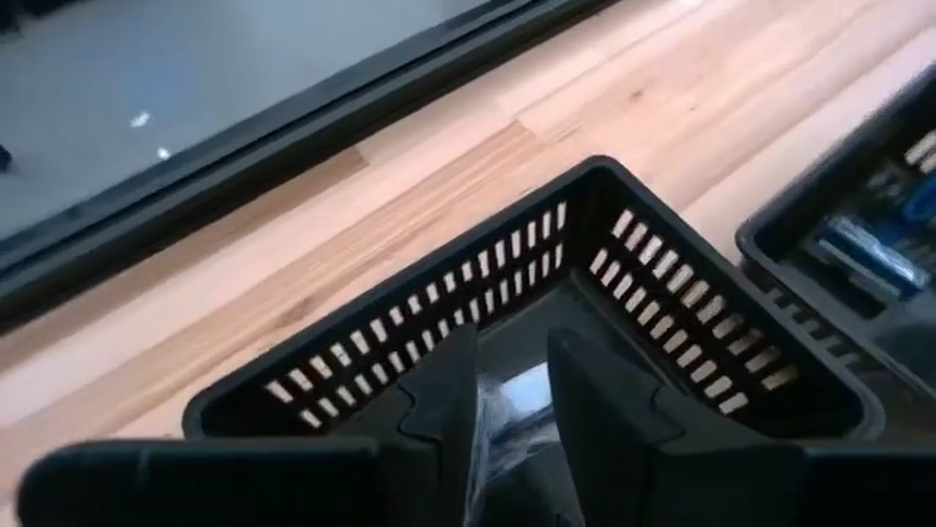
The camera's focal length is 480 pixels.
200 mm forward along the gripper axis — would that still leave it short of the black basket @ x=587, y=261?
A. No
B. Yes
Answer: A
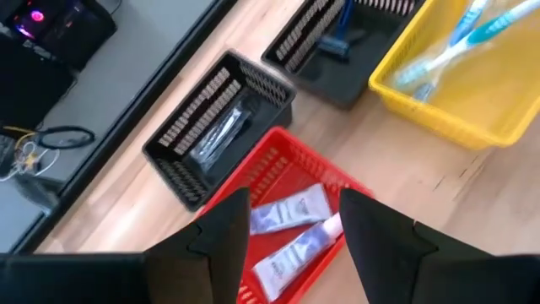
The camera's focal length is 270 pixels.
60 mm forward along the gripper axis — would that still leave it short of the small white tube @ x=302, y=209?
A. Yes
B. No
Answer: A
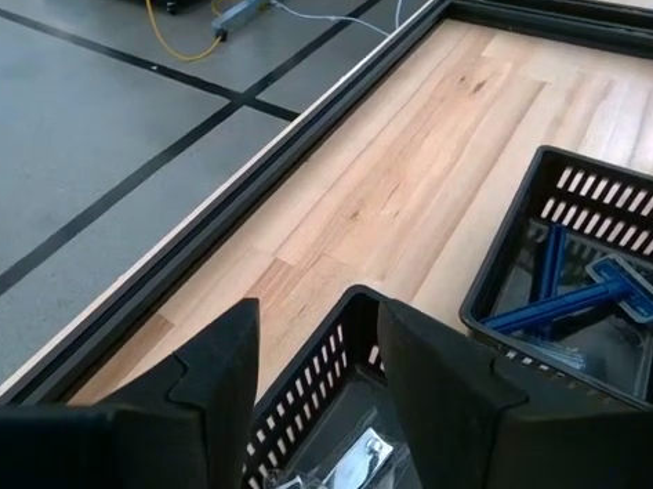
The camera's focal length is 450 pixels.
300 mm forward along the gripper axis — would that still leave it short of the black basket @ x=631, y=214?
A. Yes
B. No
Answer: B
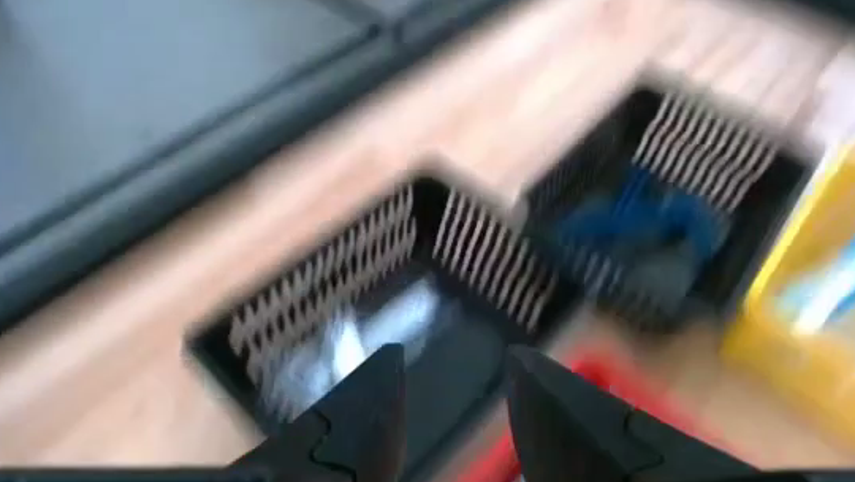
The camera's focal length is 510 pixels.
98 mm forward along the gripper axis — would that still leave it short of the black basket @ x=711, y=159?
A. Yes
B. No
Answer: A
